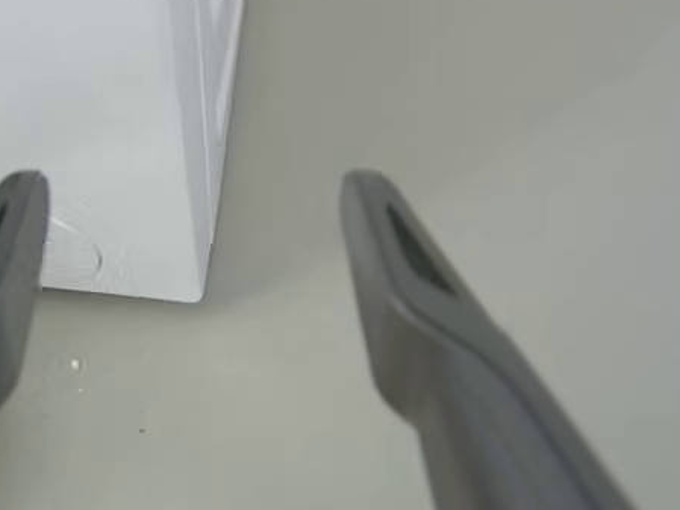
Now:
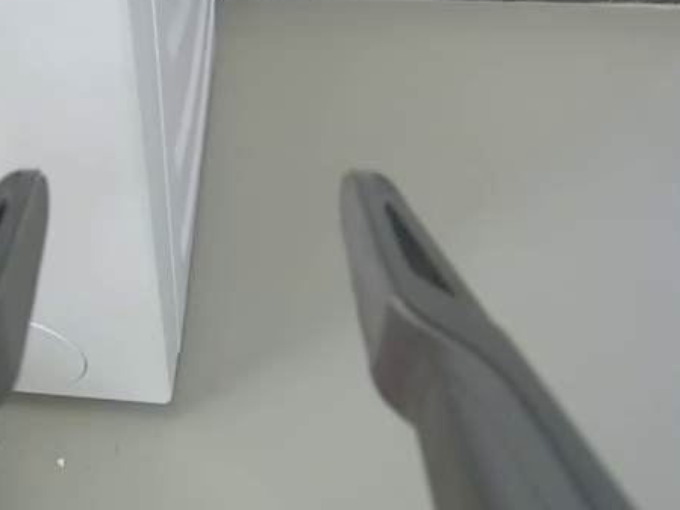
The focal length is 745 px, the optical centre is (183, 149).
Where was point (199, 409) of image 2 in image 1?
[234, 306]
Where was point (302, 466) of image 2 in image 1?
[354, 379]
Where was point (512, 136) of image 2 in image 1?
out of view
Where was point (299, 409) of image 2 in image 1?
[351, 312]
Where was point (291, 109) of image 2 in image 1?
out of view
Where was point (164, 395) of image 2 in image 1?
[194, 294]
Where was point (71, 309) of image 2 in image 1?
[80, 195]
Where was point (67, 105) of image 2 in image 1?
out of view
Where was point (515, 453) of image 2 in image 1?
on the gripper
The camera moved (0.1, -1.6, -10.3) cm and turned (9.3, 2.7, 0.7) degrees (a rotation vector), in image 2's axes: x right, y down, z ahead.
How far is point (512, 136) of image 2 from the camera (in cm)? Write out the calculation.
In image 1: out of view, so can't triangulate
Depth by eye ≈ 77.6 cm
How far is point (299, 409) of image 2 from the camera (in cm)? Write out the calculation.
In image 1: (351, 312)
Lens distortion: small
With the camera's turn undone = (351, 312) rotated by (-9.3, -2.7, -0.7) degrees = (325, 440)
Disparity in y = 440 - 409 = 31 px
Pixels from centre = 440 - 149 = 291 px
Depth = (focal length · move down - pixels from centre · move ahead) / disparity = (745 · (-1.6) - 291 · (-10.3)) / 31 = (-1192 - (-2997.3)) / 31 = 1805.3 / 31 = 58.2 cm
